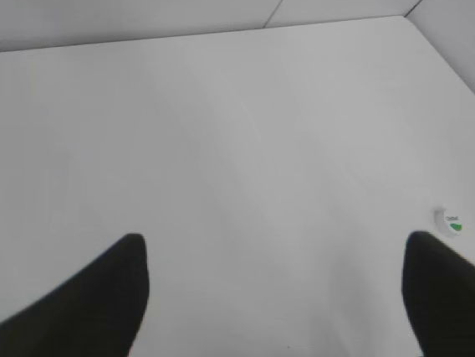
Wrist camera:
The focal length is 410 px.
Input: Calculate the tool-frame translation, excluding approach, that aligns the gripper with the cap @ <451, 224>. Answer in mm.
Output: right: 205; down: 185
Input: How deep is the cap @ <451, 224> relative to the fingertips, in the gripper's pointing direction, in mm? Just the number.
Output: 309
